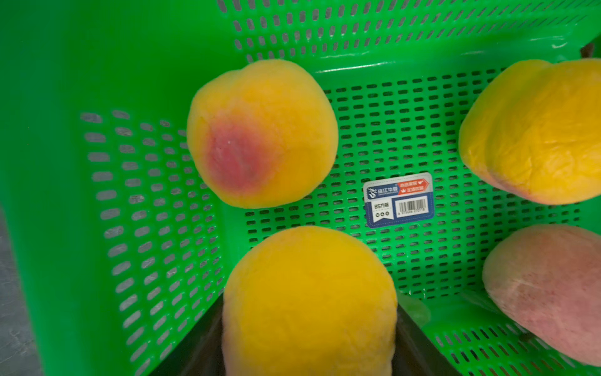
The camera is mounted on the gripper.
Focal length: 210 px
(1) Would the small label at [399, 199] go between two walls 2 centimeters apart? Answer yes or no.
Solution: no
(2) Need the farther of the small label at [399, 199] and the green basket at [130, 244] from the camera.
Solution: the small label
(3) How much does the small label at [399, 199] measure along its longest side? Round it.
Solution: 5 centimeters
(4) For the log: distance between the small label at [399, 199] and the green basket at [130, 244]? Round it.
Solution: 17 centimeters
